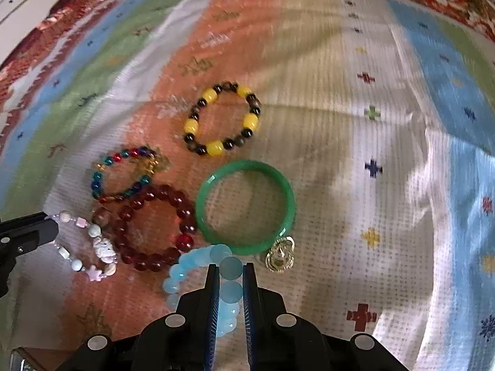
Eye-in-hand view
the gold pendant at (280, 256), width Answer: about 0.019 m
